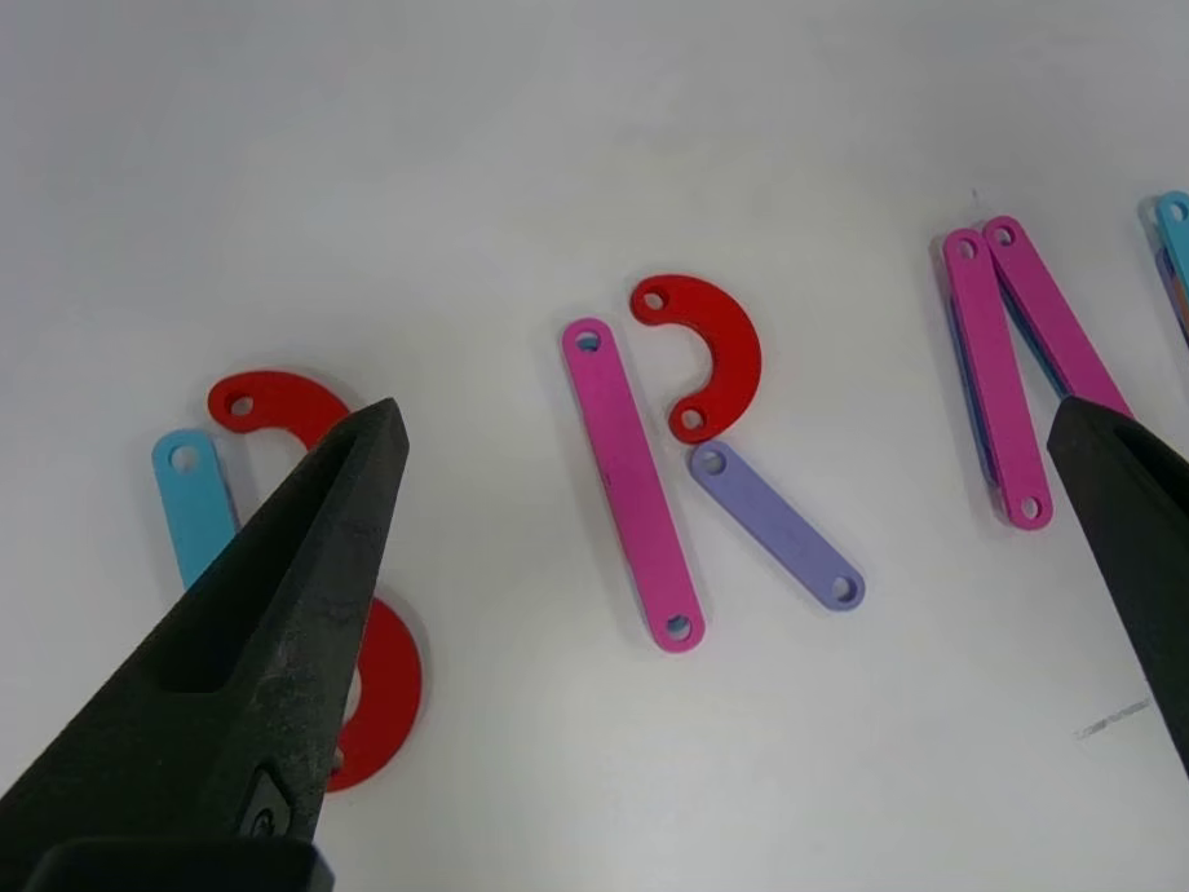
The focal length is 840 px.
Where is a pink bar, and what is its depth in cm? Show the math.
Pixel: (653, 551)
Endpoints: (579, 319), (684, 651)
Size in the image = √((684 - 579)² + (651 - 319)²) = 348 px
Actual size ≈ 13.2 cm
Depth = focal length · actual size / size in the image = 840 · 13.2 / 348 = 31.9 cm
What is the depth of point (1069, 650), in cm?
34.2
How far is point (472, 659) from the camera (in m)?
0.30
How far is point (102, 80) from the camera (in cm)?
31.9
